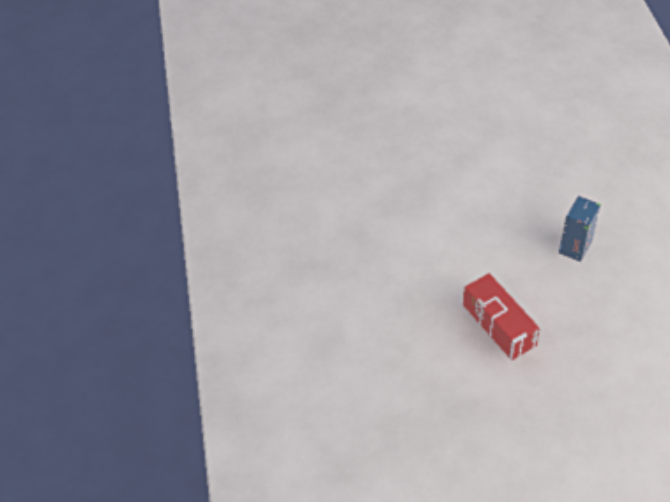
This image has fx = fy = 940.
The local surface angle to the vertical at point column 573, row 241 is 0°.
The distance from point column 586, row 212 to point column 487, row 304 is 14.0 cm.
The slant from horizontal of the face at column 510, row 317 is 0°.
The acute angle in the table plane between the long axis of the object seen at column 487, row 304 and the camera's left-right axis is 59°.
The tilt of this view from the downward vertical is 39°.
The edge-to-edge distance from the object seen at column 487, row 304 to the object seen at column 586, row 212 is 9.0 cm.
